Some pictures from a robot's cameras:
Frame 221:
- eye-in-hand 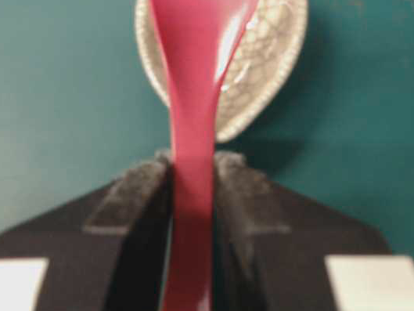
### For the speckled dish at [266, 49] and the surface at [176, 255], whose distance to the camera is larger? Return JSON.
{"result": "speckled dish at [266, 49]"}

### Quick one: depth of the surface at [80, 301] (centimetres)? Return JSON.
{"result_cm": 7.0}

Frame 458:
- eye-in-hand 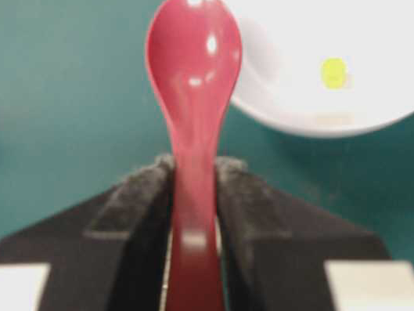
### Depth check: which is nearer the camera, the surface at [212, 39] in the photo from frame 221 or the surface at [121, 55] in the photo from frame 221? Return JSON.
{"result": "surface at [212, 39] in the photo from frame 221"}

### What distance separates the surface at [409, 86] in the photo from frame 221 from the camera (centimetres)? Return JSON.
{"result_cm": 19.8}

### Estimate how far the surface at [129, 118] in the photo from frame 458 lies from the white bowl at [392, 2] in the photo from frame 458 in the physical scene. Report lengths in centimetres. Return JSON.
{"result_cm": 18.7}

